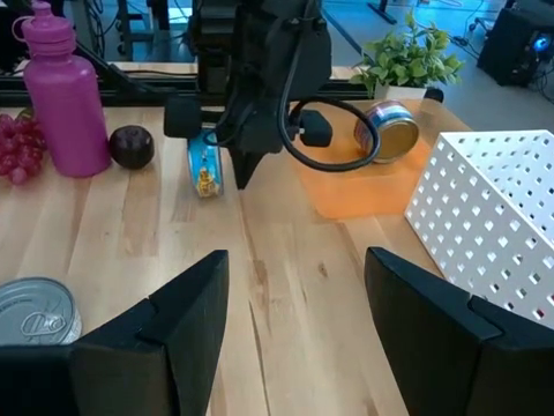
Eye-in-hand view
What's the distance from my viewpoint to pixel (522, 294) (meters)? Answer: 0.314 m
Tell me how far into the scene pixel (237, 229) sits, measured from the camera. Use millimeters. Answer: 435 mm
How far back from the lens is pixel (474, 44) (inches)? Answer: 146.1 in
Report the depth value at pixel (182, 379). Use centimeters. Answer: 6.7 cm
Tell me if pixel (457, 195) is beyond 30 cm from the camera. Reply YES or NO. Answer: YES
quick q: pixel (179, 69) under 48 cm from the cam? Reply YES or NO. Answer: NO
